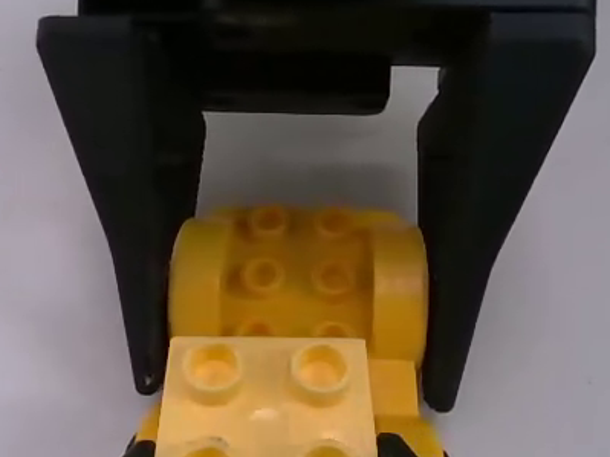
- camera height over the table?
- About 5.4 in
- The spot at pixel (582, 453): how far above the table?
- About 0.0 in
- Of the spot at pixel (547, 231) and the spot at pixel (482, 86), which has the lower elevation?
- The spot at pixel (547, 231)
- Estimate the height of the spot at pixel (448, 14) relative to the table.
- About 3.0 in
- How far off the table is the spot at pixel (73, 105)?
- About 2.6 in
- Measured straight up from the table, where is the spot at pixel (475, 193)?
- About 2.2 in
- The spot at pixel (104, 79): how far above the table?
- About 2.7 in
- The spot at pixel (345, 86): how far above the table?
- About 1.6 in
